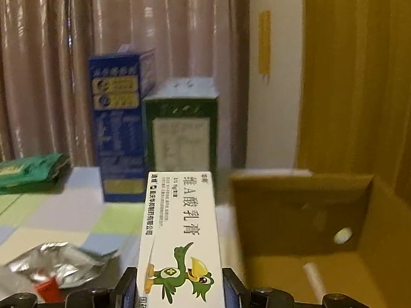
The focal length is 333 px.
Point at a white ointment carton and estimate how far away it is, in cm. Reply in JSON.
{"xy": [179, 243], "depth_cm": 14.0}
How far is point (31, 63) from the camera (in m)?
1.439
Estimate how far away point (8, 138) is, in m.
1.588
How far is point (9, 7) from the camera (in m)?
1.298
